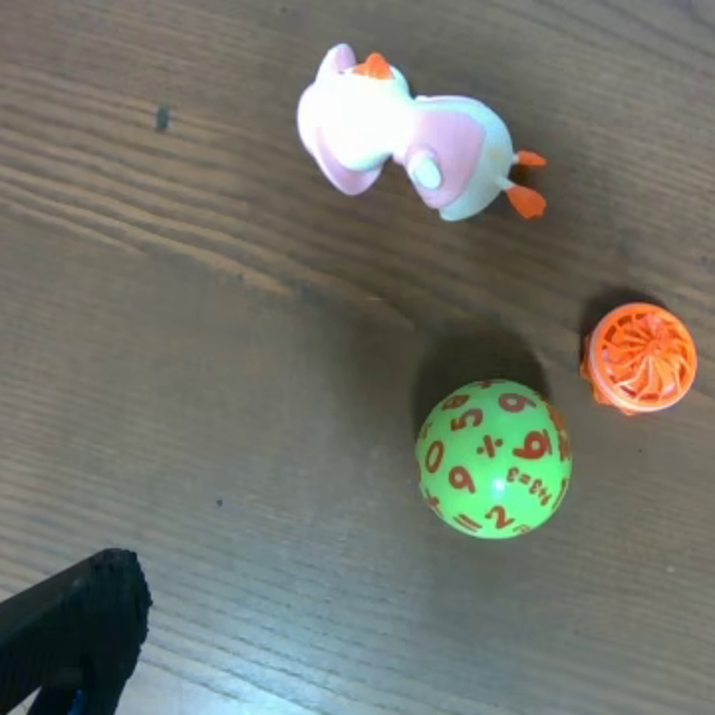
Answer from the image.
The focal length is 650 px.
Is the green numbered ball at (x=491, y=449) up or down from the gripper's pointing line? down
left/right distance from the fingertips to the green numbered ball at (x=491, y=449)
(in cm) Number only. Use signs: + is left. -2.0
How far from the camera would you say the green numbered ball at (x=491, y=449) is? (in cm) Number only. 24.6
